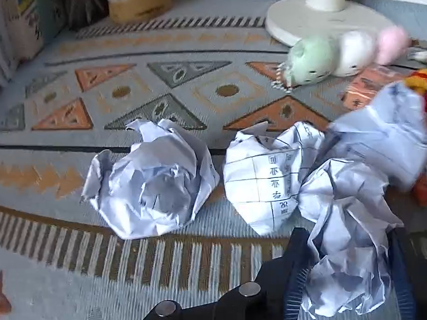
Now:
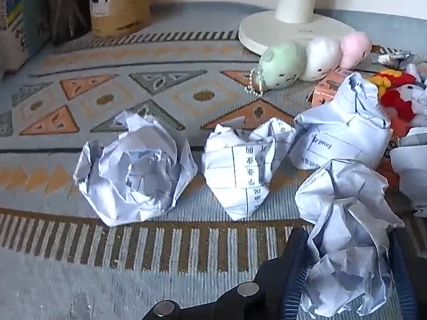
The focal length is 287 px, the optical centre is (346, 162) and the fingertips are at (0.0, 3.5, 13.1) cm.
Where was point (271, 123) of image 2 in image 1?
[297, 128]
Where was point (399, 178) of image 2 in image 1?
out of view
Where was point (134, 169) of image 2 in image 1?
[148, 188]
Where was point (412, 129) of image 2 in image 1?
out of view
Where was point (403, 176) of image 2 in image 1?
out of view
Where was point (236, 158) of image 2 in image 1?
[258, 169]
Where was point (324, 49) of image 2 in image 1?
[359, 44]
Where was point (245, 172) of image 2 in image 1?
[268, 184]
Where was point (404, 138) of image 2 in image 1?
out of view
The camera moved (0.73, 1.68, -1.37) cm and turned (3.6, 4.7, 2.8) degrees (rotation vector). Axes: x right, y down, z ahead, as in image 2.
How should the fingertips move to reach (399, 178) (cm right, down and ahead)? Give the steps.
In image 1: out of view, so can't triangulate
Depth by eye ≈ 17.7 cm
Right of the camera = (x - centre x) · depth / focal length = (399 - 346) · 17.7 / 287 = 3.3 cm
Down from the camera = (y - centre y) · depth / focal length = (178 - 162) · 17.7 / 287 = 1.0 cm
From the fingertips = (right, down, depth) - fingertips = (3.3, 1.0, 17.7) - (0.0, 3.5, 13.1) = (3.3, -2.5, 4.6) cm
Between the fingers? no
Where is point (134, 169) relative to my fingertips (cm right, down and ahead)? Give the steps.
In image 1: (148, 188)
Lens distortion: too large to triangulate
Depth by eye ≈ 9.9 cm
Right of the camera ≈ -9.3 cm
Down from the camera ≈ 0.3 cm
From the fingertips = (right, down, depth) - fingertips = (-9.3, 0.3, 9.9) - (0.0, 3.5, 13.1) = (-9.3, -3.2, -3.2) cm
Between the fingers? no
